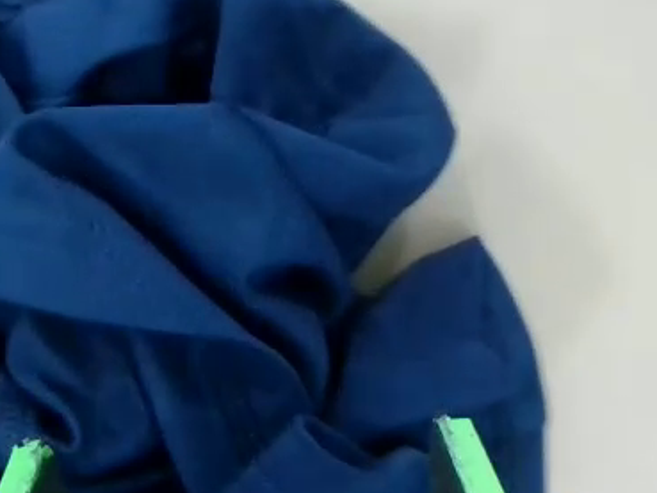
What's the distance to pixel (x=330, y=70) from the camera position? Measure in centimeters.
Around 17.2 centimeters.
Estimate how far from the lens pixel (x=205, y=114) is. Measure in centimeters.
About 13.2 centimeters.
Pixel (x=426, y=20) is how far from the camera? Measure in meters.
I'd say 0.206 meters.
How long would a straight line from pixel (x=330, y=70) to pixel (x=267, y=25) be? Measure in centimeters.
roughly 2.2 centimeters
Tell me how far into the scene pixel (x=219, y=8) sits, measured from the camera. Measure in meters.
Somewhere near 0.154 meters.
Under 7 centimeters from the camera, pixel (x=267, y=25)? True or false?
false
